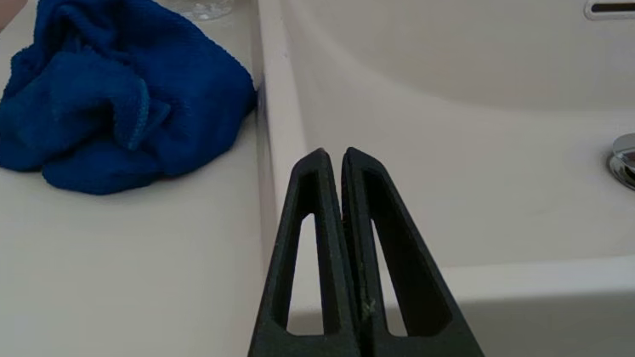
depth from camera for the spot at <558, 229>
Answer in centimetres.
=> 38.9 cm
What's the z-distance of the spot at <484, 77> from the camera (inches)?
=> 19.5 in
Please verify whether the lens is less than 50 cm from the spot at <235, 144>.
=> Yes
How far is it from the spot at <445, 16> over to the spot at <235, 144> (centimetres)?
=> 23.7 cm
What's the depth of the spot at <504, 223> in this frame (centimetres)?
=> 38.5 cm
